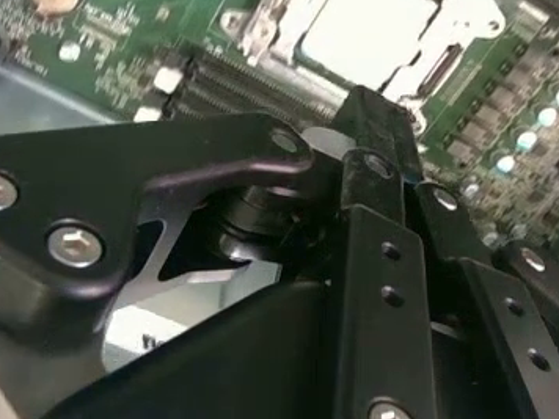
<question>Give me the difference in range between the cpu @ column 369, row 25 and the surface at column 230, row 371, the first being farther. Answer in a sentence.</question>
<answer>The cpu @ column 369, row 25 is more remote from the camera than the surface at column 230, row 371 by 17.0 centimetres.</answer>
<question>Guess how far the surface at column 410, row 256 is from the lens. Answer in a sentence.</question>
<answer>The surface at column 410, row 256 has a depth from the camera of 9.7 centimetres.</answer>
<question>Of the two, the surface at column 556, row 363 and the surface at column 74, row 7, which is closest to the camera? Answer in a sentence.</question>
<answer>Looking at the surface at column 556, row 363 and the surface at column 74, row 7, the camera sits closer to the surface at column 556, row 363.</answer>
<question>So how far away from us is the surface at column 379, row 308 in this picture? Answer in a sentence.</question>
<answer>Looking through the camera, the surface at column 379, row 308 is about 8.2 centimetres away.</answer>
